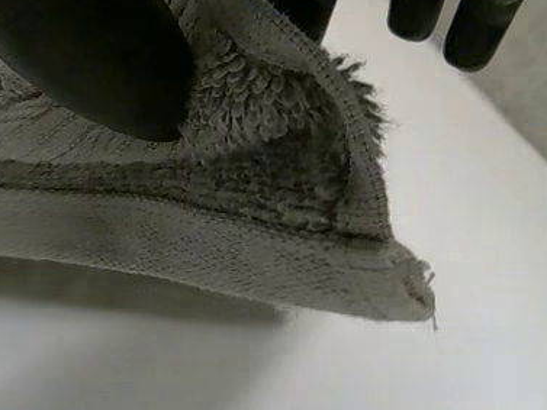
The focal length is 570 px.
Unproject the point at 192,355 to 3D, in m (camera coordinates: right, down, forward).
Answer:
(-0.041, 0.076, 0.287)

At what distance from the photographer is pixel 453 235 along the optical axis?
1.462 feet

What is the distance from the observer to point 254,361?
0.997 feet

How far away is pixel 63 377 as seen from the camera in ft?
0.820

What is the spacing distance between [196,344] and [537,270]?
0.315m

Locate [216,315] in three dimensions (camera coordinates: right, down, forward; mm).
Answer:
(-30, 59, 306)

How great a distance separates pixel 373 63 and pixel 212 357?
34.5cm

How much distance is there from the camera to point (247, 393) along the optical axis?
0.961 feet

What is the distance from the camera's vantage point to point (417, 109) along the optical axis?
0.528 meters

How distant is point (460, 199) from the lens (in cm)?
48.1

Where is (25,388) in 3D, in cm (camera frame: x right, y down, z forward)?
(-10.5, 7.8, 23.9)

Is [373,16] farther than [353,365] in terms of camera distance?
Yes

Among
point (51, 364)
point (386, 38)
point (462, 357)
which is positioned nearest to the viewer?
point (51, 364)

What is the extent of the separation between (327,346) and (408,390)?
5.8cm

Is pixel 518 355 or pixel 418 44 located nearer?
pixel 518 355

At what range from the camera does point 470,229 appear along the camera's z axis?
1.520 feet

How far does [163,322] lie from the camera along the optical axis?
28.8 centimetres

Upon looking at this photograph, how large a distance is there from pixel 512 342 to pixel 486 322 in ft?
0.075

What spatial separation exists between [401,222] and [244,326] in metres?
0.165

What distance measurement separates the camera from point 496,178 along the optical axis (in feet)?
1.740

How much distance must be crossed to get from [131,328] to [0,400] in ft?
0.218

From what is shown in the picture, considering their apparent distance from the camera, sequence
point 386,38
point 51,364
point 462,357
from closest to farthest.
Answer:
point 51,364, point 462,357, point 386,38

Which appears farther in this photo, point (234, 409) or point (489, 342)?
point (489, 342)
